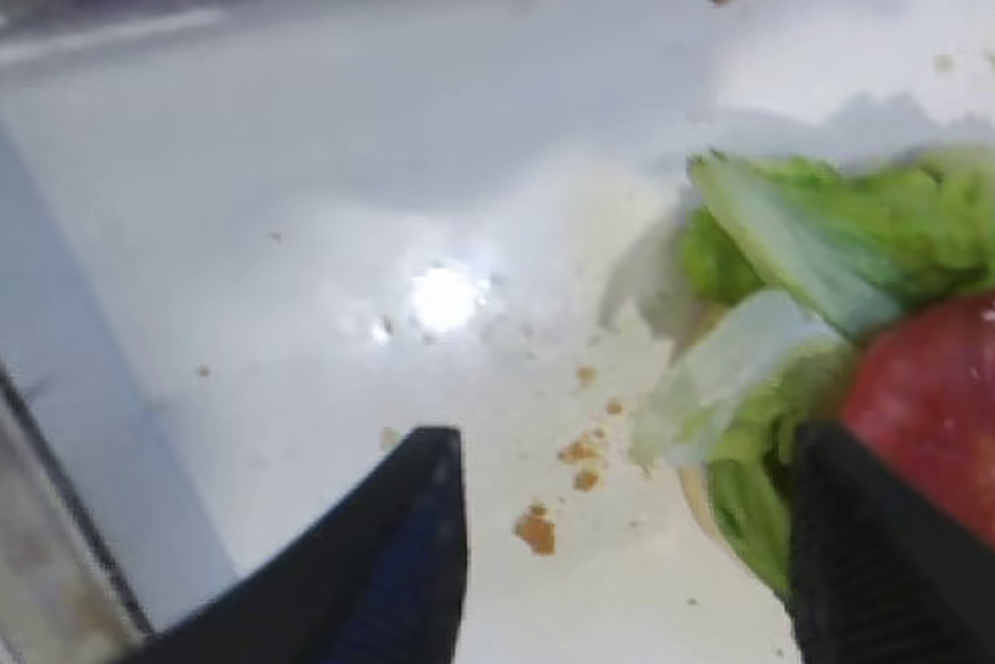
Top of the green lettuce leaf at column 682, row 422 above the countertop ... 36 millimetres
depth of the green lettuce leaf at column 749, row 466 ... 188 millimetres
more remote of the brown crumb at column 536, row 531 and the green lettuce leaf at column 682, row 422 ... the brown crumb
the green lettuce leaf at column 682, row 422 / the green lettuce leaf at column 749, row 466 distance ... 17 millimetres
